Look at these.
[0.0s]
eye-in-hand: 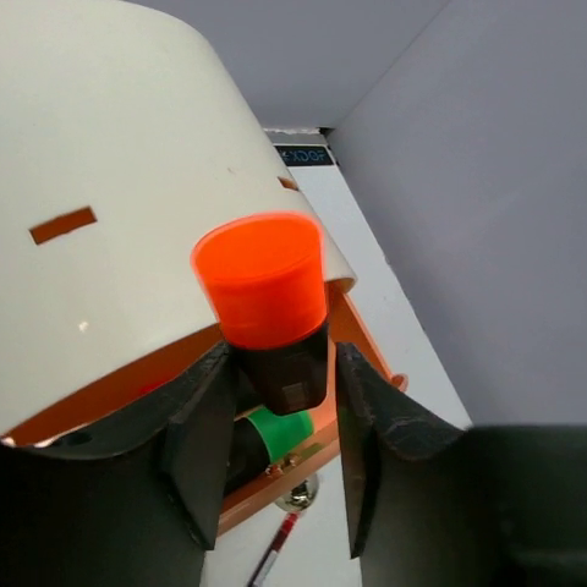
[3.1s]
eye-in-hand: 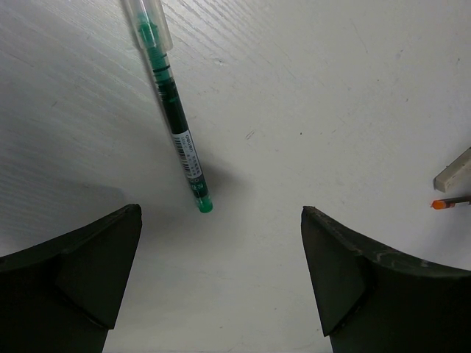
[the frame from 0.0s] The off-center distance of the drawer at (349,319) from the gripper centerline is 3.2 centimeters to the right.
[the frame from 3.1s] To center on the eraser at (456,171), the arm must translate right.
